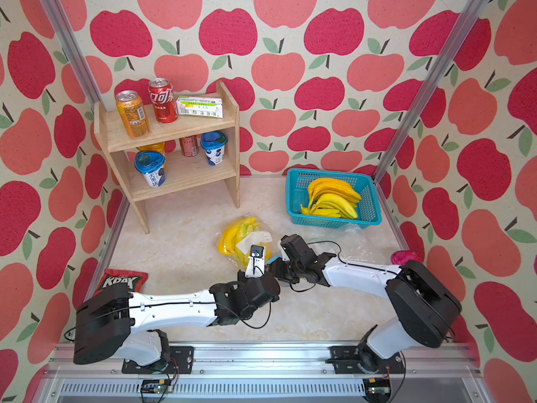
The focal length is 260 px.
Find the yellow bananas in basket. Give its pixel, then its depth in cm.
(340, 209), 103.7 cm
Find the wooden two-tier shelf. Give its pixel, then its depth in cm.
(187, 154), 98.8 cm
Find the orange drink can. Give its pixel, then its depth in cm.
(130, 104), 65.4 cm
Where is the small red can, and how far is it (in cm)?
(189, 146), 96.1 cm
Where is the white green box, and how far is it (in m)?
(187, 106), 0.783 m
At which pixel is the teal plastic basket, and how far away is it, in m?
(330, 198), 1.041 m
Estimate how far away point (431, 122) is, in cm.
92.6
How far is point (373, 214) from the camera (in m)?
0.989
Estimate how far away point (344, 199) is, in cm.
102.8
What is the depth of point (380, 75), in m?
0.913
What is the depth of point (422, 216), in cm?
95.3
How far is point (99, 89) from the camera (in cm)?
94.3
